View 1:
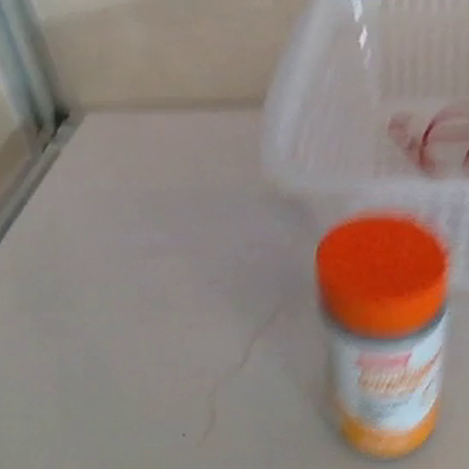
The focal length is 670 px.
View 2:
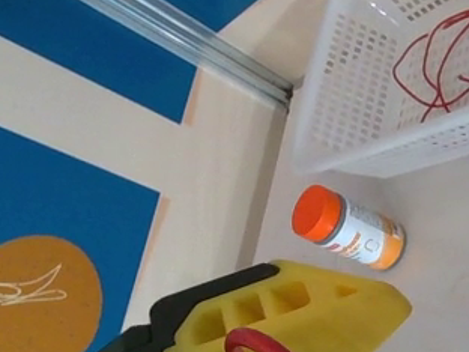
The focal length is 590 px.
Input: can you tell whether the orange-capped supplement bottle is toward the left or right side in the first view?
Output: right
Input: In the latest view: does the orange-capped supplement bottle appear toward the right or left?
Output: right
